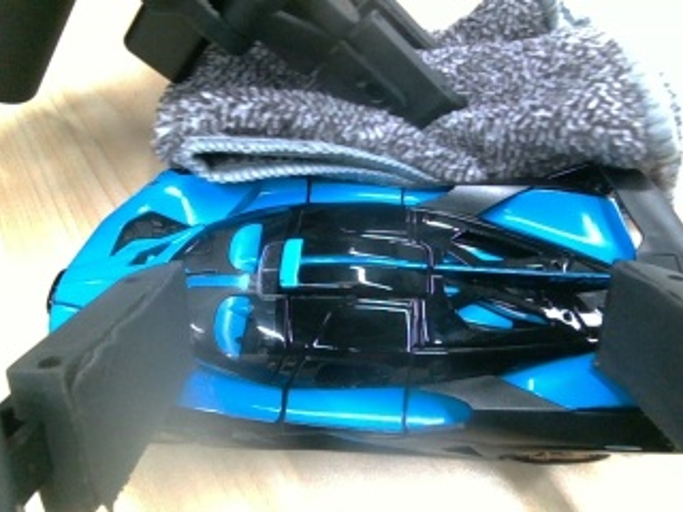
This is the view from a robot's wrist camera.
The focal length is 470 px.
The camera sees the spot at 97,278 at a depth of 104mm.
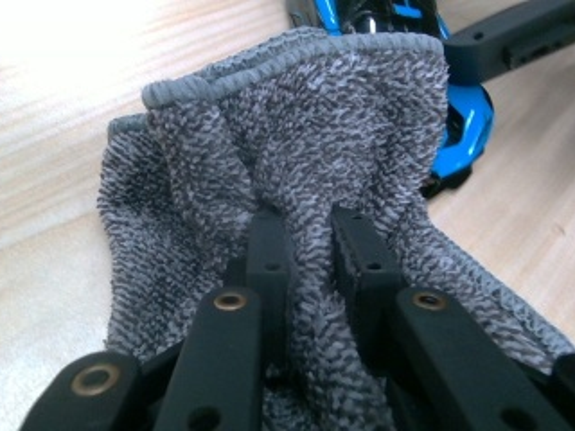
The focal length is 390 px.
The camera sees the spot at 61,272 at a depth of 107mm.
